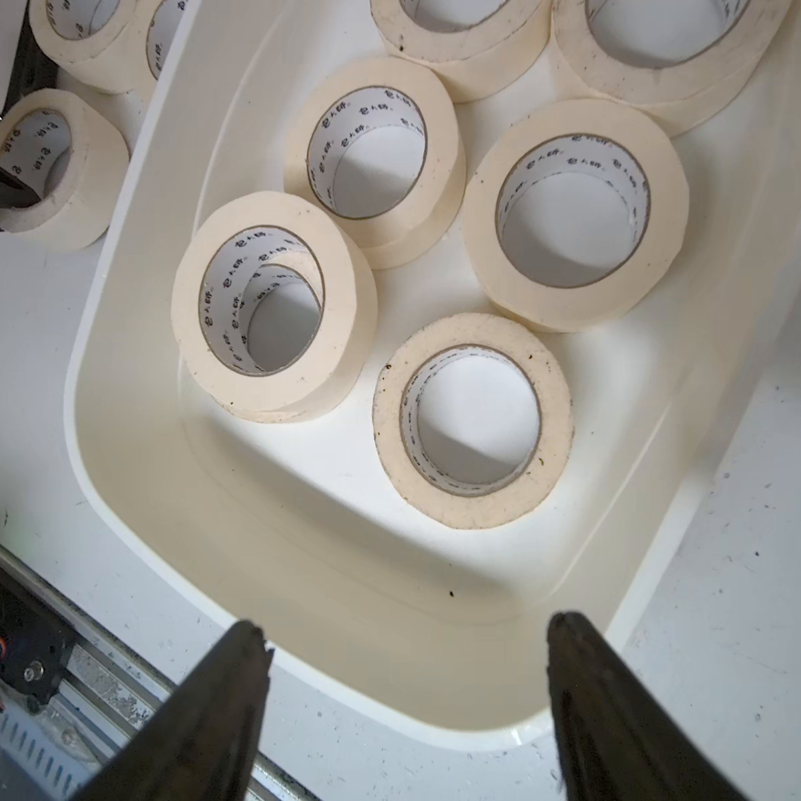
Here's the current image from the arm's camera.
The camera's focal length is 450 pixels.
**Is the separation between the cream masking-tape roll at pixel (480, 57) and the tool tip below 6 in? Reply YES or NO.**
NO.

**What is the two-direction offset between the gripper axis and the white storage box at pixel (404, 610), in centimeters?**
right 0.1 and down 15.3

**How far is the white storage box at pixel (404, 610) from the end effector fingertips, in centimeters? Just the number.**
20.5

